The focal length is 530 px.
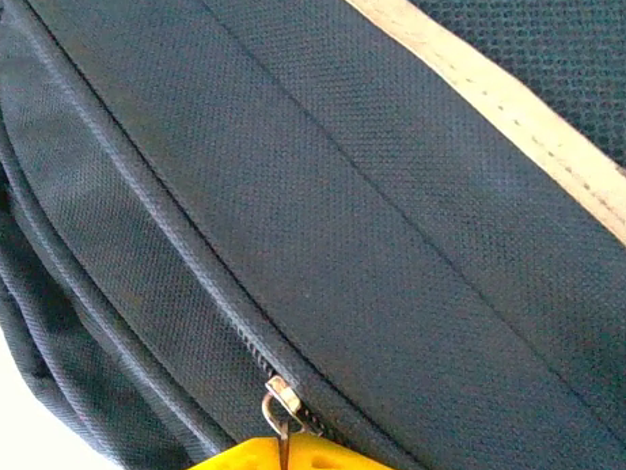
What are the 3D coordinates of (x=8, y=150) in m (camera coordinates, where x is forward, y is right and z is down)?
(0.140, -0.083, -0.023)

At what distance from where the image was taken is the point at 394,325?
10.0 cm

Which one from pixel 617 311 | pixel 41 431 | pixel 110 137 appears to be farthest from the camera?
pixel 41 431

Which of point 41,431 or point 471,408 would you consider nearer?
point 471,408

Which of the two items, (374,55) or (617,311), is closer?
(617,311)

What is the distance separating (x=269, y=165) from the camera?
0.374 ft

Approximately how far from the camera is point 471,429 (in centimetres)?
9.3

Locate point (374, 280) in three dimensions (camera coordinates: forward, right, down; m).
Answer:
(0.103, 0.012, 0.009)

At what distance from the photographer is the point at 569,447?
0.304 feet

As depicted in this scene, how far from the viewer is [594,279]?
0.310ft

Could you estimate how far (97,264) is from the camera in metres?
0.125

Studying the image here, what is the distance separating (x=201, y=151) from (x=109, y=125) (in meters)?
0.022

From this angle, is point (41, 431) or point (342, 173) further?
point (41, 431)

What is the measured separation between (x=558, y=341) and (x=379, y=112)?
0.184 feet

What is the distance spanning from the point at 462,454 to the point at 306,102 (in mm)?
77

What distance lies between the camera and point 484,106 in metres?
0.109

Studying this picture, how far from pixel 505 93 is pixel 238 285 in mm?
66

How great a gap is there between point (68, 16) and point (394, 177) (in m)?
0.087

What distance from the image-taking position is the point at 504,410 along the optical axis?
0.308ft

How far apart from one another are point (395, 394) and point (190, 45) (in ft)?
0.297

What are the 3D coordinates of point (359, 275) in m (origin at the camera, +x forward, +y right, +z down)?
(0.104, 0.009, 0.008)

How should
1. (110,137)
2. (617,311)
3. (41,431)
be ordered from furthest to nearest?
(41,431)
(110,137)
(617,311)

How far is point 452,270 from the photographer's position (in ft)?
0.334
